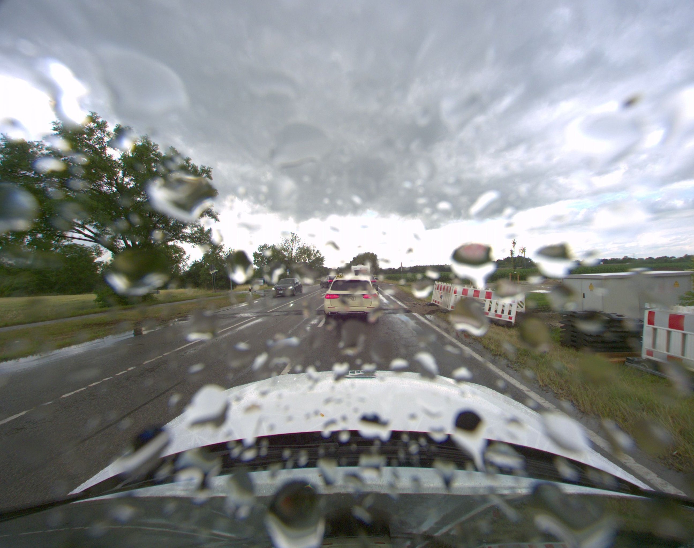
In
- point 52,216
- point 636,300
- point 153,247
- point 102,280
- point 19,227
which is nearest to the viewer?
point 636,300

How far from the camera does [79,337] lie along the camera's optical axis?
24.7ft

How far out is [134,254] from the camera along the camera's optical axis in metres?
18.0

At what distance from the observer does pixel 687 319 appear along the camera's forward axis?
13.7 feet

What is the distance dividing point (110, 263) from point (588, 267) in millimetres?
96964

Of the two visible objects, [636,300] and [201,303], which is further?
[201,303]

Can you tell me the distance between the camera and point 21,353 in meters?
5.98

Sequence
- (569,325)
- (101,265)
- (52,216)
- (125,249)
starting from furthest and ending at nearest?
(101,265), (125,249), (52,216), (569,325)

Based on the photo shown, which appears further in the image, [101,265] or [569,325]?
[101,265]

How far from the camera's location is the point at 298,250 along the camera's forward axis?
63.8m

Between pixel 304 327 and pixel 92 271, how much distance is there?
252 feet

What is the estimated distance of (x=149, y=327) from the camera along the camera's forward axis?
9101mm

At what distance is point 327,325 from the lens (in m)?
7.72

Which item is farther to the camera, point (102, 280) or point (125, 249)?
point (102, 280)

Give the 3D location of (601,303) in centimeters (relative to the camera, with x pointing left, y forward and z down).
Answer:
(-922, 960, 114)

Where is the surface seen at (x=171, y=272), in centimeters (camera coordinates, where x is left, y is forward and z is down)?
(4221, 6084, -6)

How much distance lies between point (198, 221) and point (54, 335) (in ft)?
56.4

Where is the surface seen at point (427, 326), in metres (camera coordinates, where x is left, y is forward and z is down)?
(-2.14, 7.33, 1.50)

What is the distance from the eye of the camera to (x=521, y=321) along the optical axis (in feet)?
28.3

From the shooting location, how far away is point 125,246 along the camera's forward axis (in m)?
20.7

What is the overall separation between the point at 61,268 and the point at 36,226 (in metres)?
62.1

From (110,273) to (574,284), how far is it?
260 feet

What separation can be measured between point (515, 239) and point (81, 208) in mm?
24715
